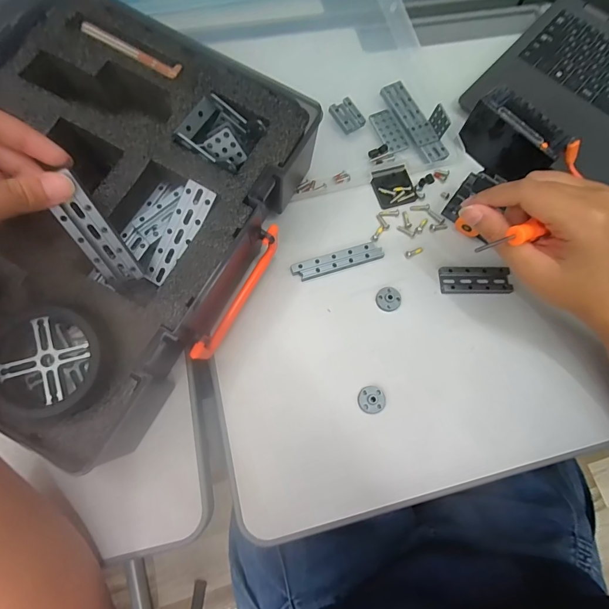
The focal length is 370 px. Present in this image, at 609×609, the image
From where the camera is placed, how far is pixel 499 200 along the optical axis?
0.248 metres

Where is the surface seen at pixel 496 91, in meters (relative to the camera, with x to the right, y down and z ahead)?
(0.179, -0.198, 0.343)

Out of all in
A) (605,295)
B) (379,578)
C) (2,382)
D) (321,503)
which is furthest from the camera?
(379,578)

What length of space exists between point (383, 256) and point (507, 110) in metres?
0.171

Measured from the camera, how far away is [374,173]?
36.0 cm

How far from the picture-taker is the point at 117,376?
9.27 inches

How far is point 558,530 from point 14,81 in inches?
26.60

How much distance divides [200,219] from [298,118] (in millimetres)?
111

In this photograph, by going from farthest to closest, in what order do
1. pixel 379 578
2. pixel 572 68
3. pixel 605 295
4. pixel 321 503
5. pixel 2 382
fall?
pixel 572 68 → pixel 379 578 → pixel 321 503 → pixel 605 295 → pixel 2 382

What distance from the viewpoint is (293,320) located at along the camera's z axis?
1.064 feet

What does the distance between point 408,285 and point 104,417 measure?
25.9 cm

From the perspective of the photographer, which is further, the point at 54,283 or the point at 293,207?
the point at 293,207

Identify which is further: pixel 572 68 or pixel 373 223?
pixel 572 68

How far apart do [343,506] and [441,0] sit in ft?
2.040

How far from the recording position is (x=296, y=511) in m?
0.284

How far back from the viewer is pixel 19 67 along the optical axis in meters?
0.281

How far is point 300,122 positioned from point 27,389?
0.867 ft

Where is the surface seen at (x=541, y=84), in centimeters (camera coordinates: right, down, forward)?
(25.7, -23.9, 39.9)

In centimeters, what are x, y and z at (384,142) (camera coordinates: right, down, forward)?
(8.1, -16.4, 37.2)

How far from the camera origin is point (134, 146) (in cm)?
26.8

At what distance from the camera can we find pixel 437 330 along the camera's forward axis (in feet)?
1.070

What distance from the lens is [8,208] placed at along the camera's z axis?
19.1cm
